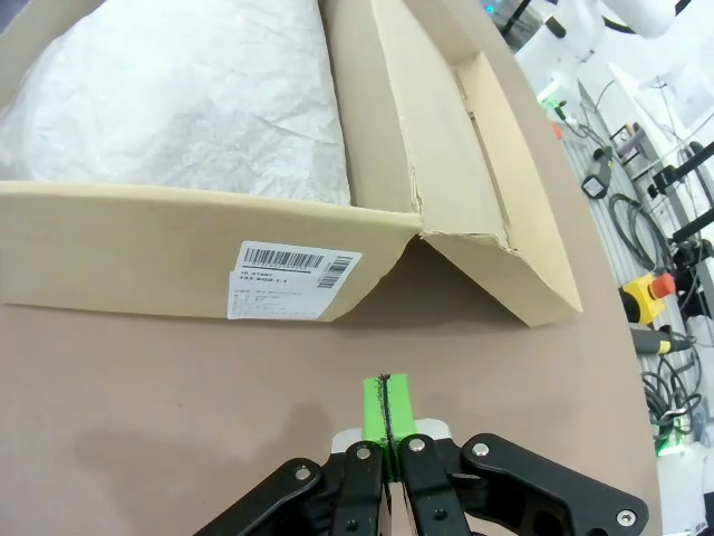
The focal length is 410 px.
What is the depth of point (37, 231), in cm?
11.6
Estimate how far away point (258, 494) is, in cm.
8.7
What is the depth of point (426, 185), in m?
0.177
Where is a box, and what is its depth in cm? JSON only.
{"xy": [397, 116], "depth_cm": 18.1}
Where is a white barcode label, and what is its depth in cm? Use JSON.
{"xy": [283, 281], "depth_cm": 17.6}
